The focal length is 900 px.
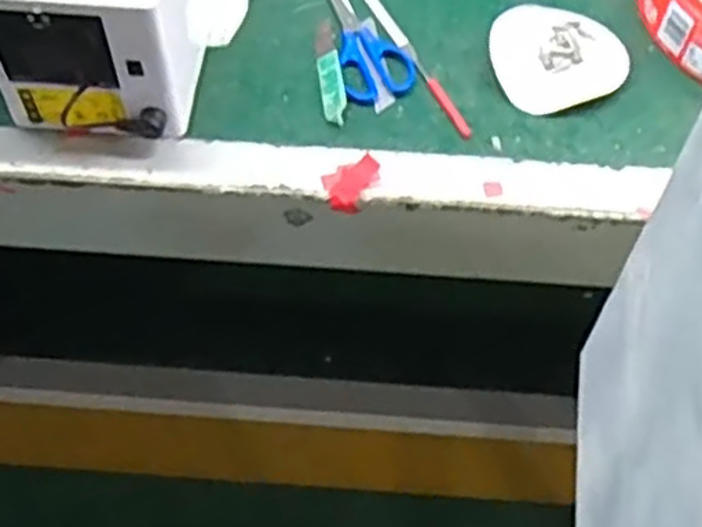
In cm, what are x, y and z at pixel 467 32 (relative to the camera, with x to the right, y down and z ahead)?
(9.8, -19.5, 75.2)

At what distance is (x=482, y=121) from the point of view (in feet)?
2.33

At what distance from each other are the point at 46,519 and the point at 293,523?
354mm

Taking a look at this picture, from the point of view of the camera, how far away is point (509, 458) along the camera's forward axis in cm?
118.8

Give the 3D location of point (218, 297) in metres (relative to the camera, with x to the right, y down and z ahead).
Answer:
(-0.201, 0.052, 1.366)

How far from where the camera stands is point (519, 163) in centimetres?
67.1

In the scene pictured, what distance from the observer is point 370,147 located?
27.11 inches

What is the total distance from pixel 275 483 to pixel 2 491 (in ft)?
1.29

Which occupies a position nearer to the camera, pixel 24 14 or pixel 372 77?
pixel 24 14

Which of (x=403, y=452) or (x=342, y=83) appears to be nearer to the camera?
(x=342, y=83)

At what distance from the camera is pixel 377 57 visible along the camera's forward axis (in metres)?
0.73

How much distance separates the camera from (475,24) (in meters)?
0.76

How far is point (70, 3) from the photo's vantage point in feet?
1.91

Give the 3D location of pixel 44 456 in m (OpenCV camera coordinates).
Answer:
(-0.438, 0.275, 1.296)

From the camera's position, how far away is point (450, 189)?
2.166 ft

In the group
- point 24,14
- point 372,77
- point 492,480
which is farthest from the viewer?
point 492,480

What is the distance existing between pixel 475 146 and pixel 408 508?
2.183 feet

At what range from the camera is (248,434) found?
1246mm

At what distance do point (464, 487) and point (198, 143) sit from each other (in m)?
0.71

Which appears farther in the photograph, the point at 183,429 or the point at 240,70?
the point at 183,429

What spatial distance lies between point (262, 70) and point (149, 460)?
2.408 ft

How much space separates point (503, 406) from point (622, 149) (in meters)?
0.59

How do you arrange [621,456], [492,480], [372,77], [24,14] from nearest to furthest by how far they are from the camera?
[621,456]
[24,14]
[372,77]
[492,480]
